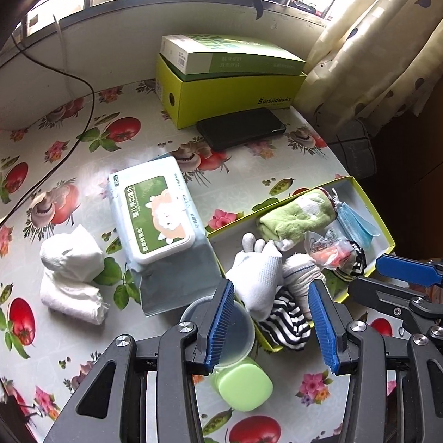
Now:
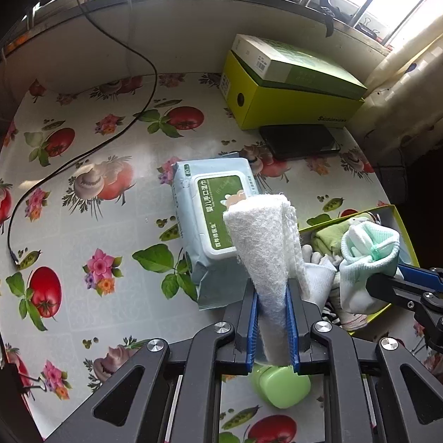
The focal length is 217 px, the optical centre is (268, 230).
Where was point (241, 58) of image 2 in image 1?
[167, 58]
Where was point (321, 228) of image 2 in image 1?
[265, 213]
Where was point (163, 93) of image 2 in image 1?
[102, 110]
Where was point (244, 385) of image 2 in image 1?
[210, 388]
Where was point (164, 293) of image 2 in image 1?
[117, 305]
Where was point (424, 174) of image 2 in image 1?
[391, 143]
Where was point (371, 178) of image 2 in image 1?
[325, 153]
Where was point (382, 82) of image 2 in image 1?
[326, 54]
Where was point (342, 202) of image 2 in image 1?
[291, 183]
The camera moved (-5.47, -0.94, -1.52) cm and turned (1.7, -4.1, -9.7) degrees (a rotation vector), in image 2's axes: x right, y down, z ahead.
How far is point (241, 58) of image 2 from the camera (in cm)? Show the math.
Same point in image 1: (167, 58)
Lens distortion: too large to triangulate
Estimated depth ~ 28.0 cm
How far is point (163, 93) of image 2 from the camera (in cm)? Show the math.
Same point in image 1: (102, 110)
Lens distortion: too large to triangulate
Estimated depth ~ 32.8 cm
